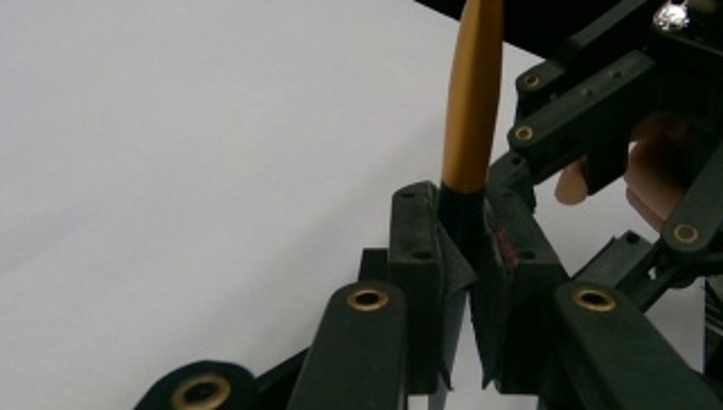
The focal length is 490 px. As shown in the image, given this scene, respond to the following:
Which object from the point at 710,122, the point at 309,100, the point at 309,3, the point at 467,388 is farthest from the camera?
the point at 309,3

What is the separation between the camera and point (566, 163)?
6.06 inches

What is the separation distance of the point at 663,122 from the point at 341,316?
0.495ft

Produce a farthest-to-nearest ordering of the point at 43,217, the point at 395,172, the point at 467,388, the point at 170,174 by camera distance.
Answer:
the point at 395,172 → the point at 170,174 → the point at 43,217 → the point at 467,388

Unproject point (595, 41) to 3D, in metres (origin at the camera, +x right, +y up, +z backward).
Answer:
(0.075, 0.053, -0.150)

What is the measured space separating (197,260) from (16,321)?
0.065 m

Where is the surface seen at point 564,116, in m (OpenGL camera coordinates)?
(0.062, 0.027, -0.145)

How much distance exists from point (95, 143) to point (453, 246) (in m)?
0.230

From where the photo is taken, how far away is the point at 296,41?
36.9 centimetres

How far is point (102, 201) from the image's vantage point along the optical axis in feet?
0.766

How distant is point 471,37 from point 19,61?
0.303 m

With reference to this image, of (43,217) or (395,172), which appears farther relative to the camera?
(395,172)

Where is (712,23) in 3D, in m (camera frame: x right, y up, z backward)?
(0.099, 0.051, -0.129)

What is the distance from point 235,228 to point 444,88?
0.202 metres

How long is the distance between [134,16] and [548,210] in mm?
305

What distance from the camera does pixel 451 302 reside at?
84 millimetres

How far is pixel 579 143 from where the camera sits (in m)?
0.151

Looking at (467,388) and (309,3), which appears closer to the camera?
(467,388)

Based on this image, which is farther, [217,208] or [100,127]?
[100,127]

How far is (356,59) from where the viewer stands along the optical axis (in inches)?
14.47

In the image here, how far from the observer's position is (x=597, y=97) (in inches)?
5.68

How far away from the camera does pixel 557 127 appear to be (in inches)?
5.69

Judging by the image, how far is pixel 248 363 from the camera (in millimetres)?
191
